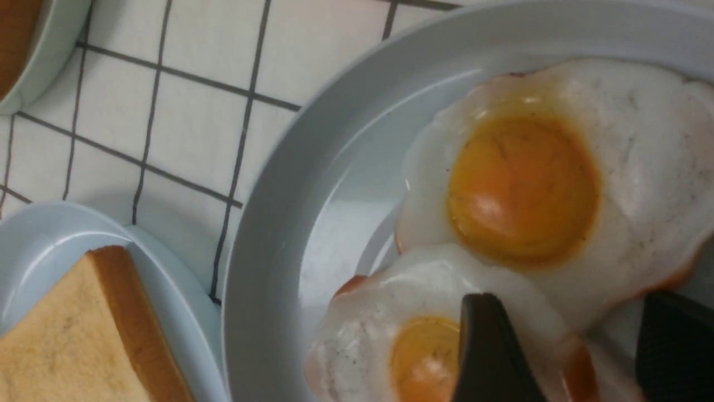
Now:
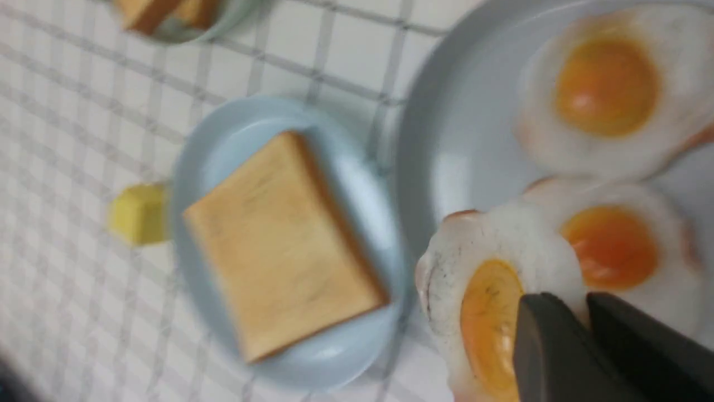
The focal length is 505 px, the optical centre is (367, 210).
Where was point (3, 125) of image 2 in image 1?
out of view
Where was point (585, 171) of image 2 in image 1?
hidden
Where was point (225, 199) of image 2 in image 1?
[21, 347]
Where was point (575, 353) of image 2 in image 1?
on the gripper
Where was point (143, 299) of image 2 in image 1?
out of view
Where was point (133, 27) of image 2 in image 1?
out of view
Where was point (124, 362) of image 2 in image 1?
out of view
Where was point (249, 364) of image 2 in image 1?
out of view
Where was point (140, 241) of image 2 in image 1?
out of view
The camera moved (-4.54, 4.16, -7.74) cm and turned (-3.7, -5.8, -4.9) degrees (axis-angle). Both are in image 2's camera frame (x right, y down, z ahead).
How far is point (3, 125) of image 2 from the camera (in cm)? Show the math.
In image 1: out of view, so can't triangulate
Depth by eye ≈ 53.7 cm
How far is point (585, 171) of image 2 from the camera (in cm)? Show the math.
In image 1: hidden, so can't triangulate
Depth by eye ≈ 21.3 cm
